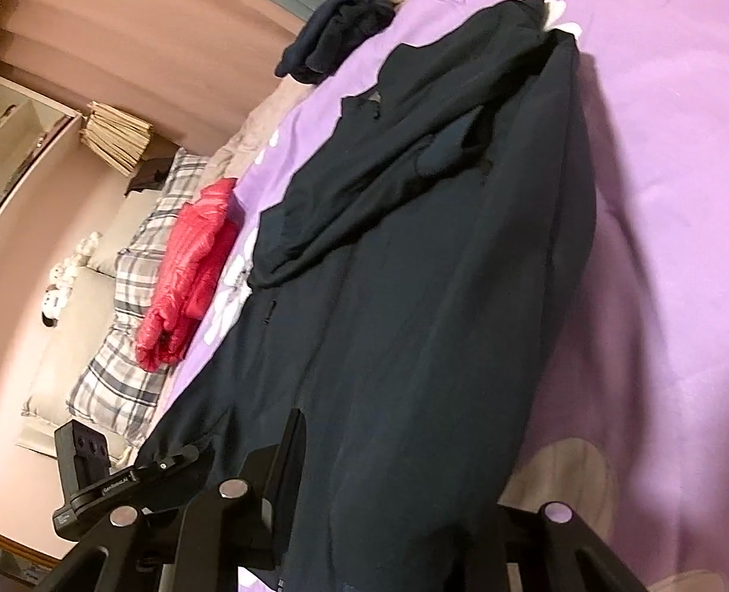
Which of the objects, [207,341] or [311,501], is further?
[207,341]

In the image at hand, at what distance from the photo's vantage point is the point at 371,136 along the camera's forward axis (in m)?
0.46

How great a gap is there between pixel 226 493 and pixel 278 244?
431mm

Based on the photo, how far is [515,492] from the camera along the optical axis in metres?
0.12

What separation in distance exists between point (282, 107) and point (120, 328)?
93.3cm

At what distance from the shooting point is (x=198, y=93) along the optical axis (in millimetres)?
1424

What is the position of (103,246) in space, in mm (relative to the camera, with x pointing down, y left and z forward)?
(-255, 1183, 1350)

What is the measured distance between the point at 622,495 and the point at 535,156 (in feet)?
0.44

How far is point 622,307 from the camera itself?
12.6 cm

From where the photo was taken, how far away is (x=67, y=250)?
1.37 meters

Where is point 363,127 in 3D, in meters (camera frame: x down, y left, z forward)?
(-0.252, -0.002, 0.504)

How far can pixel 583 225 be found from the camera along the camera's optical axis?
128 mm

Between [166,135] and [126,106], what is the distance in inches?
11.68

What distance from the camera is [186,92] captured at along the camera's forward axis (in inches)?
55.54

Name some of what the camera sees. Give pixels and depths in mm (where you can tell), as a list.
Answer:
- red puffy garment [193, 273]: 854 mm
- jacket [436, 297]
- plaid pillow [128, 321]: 1040 mm

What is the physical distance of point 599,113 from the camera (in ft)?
0.56

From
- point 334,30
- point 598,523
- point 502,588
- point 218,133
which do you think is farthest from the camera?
point 218,133

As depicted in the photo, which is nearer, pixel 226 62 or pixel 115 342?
pixel 115 342
